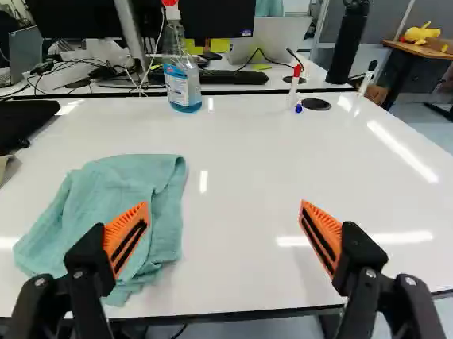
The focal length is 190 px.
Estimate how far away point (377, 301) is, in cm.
9.0
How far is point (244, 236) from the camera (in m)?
0.254
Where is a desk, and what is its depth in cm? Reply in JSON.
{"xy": [249, 89], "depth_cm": 67.8}
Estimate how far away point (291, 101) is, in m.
0.543
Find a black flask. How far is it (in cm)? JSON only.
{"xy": [348, 40], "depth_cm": 62.9}
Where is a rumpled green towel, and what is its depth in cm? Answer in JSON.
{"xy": [119, 198], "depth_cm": 24.4}
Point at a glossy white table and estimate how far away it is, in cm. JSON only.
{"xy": [278, 166], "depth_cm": 36.3}
